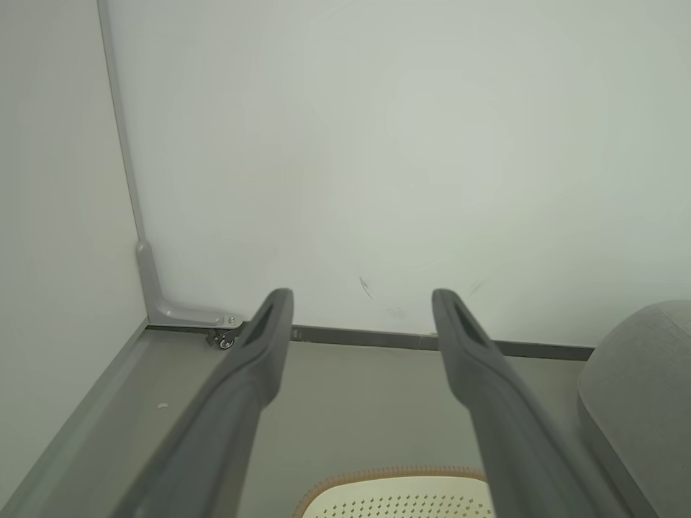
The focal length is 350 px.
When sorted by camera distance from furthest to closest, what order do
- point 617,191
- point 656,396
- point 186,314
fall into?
point 186,314, point 617,191, point 656,396

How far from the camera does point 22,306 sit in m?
0.51

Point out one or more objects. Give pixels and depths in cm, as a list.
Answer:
- basket (399, 475): 46.1 cm
- seat (686, 388): 44.8 cm

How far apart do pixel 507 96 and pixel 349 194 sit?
1.166ft

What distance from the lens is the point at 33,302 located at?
52.8cm

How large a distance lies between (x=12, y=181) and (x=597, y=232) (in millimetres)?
1054

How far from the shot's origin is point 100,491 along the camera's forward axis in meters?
0.56

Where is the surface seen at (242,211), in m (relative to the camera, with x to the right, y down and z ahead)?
(-0.221, -0.102, 0.784)

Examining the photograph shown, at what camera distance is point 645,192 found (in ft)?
2.31

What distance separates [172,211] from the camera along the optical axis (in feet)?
2.60

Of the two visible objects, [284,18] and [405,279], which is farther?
[405,279]

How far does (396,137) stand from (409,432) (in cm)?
59.5

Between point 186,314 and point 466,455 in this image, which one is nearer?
point 466,455

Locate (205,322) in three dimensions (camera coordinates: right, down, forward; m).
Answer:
(-0.333, 0.153, 0.863)

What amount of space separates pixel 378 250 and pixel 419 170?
0.653 feet

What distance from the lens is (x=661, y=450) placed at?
18.04 inches

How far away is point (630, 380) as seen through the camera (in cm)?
53.8

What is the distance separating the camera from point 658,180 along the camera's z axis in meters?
0.69
